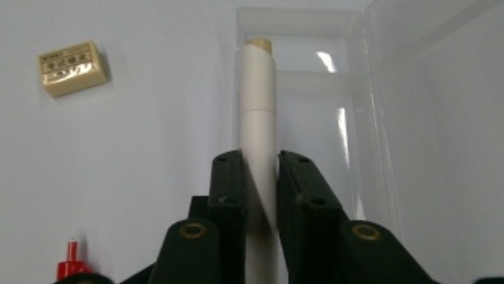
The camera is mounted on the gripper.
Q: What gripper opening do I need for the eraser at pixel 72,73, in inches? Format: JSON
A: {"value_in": 1.3}
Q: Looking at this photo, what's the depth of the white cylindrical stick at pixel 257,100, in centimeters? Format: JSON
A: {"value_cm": 9.4}
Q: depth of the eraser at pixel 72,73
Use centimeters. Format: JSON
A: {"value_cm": 17.9}
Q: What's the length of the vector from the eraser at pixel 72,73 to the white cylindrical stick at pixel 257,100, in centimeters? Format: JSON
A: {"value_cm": 12.9}
